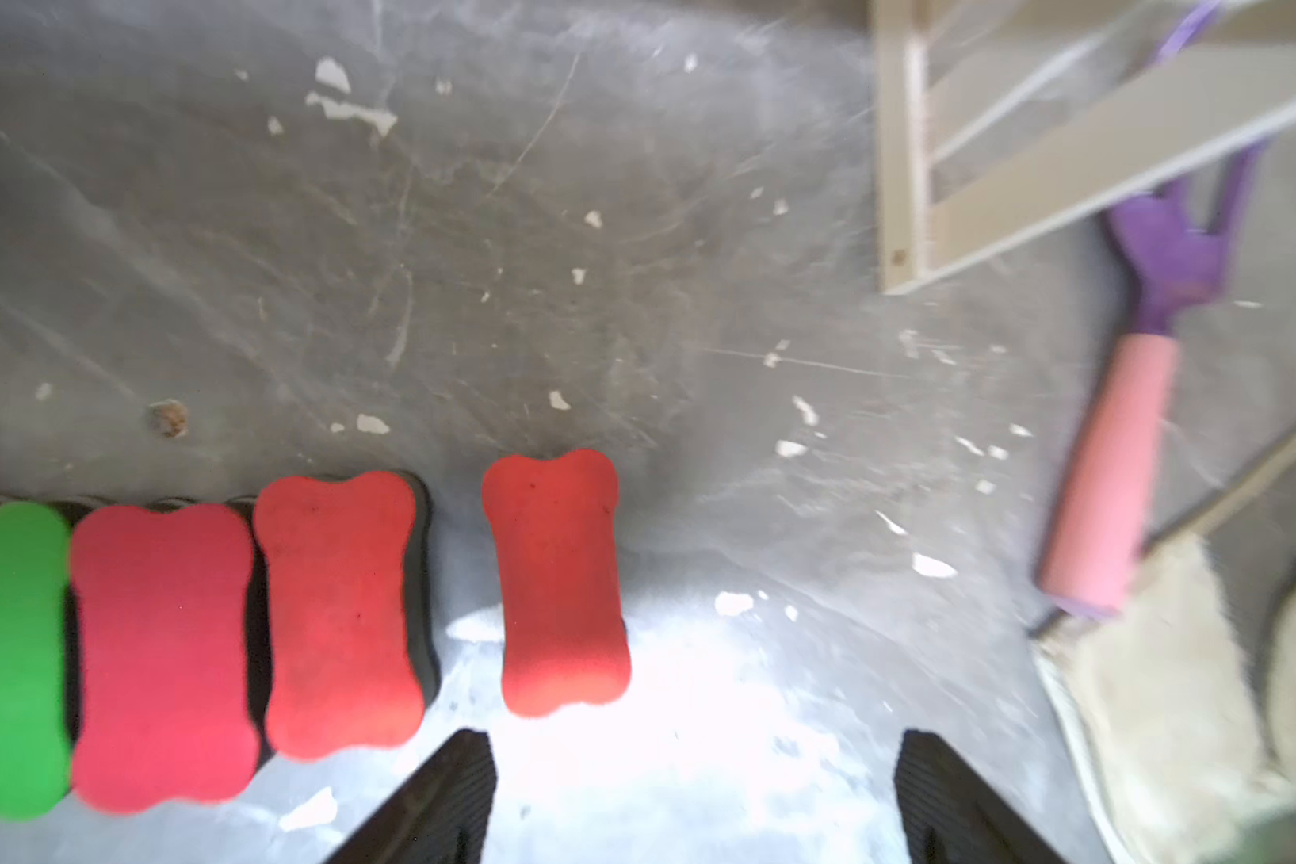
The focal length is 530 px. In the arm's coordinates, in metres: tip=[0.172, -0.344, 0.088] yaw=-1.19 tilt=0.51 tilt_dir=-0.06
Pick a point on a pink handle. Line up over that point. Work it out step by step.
Pink handle: pixel (1107, 493)
Going straight down, the gripper lands at: (628, 619)
Error right in the picture ≈ 0.177 m
Error up in the picture ≈ 0.037 m
Picture right, in the arm's axes = (cos(yaw), sin(yaw)) = (cos(-1.19), sin(-1.19)) = (0.372, -0.928)
Picture up, in the arm's axes = (-sin(yaw), cos(yaw)) = (0.928, 0.372)
Move = error right × picture right + error up × picture up = 0.177 × (0.372, -0.928) + 0.037 × (0.928, 0.372) = (0.100, -0.150) m
Target = tip + move = (0.172, -0.344) + (0.100, -0.150) = (0.272, -0.494) m
Length of the move = √(0.100² + (-0.150)²) = 0.180 m
Lined up already (within 0.02 m)? 0.180 ≥ 0.02, so no
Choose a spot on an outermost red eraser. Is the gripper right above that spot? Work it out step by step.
Outermost red eraser: pixel (548, 503)
Going straight down, the gripper lands at: (628, 619)
Error right in the picture ≈ -0.025 m
Error up in the picture ≈ 0.039 m
Picture right, in the arm's axes = (cos(yaw), sin(yaw)) = (cos(-1.19), sin(-1.19)) = (0.372, -0.928)
Picture up, in the arm's axes = (-sin(yaw), cos(yaw)) = (0.928, 0.372)
Move = error right × picture right + error up × picture up = -0.025 × (0.372, -0.928) + 0.039 × (0.928, 0.372) = (0.027, 0.038) m
Target = tip + move = (0.172, -0.344) + (0.027, 0.038) = (0.199, -0.306) m
Length of the move = √(0.027² + 0.038²) = 0.047 m
Lined up (within 0.02 m)? 0.047 ≥ 0.02, so no
